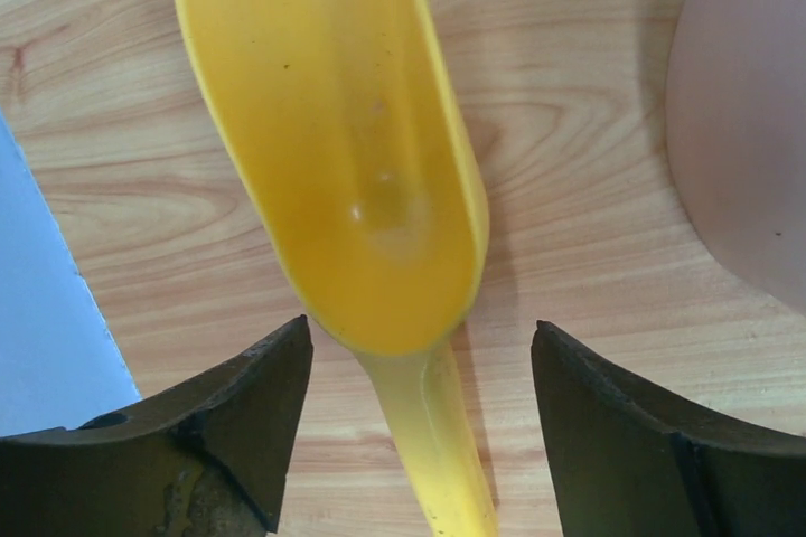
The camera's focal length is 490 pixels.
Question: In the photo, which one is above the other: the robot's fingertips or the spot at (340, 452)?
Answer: The robot's fingertips

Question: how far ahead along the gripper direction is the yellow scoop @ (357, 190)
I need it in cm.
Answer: Approximately 1.4 cm

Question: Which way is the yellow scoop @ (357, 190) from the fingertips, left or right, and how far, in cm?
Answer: 1.6 cm to the left

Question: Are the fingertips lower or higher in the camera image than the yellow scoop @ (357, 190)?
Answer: Lower

